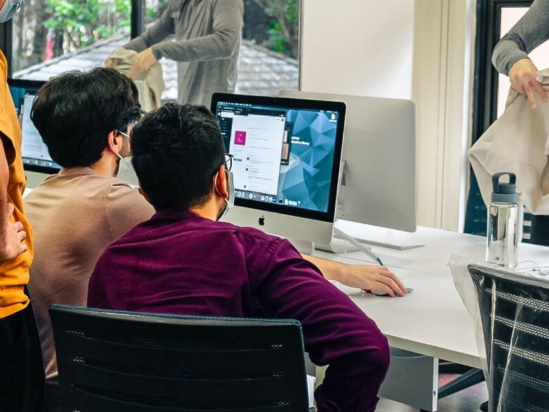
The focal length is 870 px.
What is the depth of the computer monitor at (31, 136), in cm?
309.4
